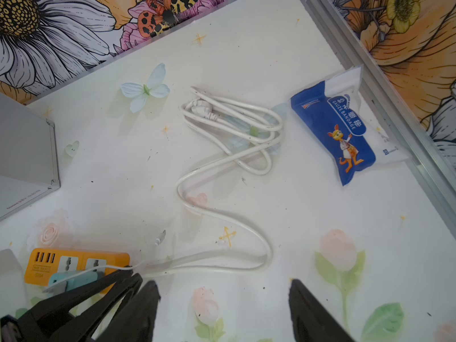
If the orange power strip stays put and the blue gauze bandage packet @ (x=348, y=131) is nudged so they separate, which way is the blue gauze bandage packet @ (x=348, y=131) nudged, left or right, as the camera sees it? right
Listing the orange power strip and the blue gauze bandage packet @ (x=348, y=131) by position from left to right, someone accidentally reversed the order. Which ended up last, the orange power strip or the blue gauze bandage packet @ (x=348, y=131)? the orange power strip
